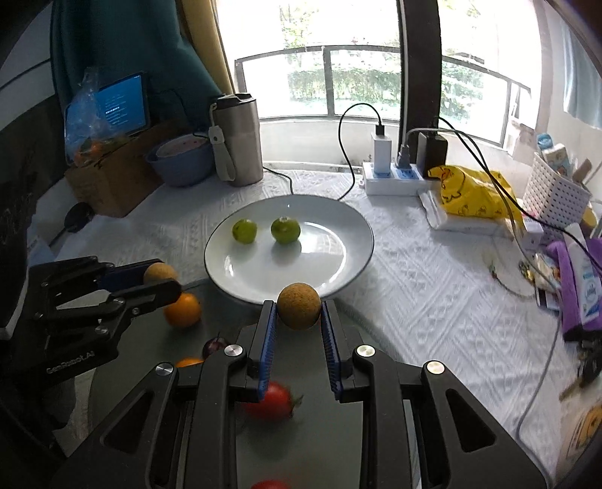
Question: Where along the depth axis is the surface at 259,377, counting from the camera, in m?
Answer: 0.072 m.

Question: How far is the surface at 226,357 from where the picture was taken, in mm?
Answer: That's 74 mm.

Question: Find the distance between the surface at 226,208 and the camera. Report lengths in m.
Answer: Approximately 0.356 m.

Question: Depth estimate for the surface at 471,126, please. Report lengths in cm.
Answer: It's 120.5 cm away.

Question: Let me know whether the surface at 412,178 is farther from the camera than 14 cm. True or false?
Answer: True.

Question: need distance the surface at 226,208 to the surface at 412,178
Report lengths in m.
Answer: Close to 0.299 m.

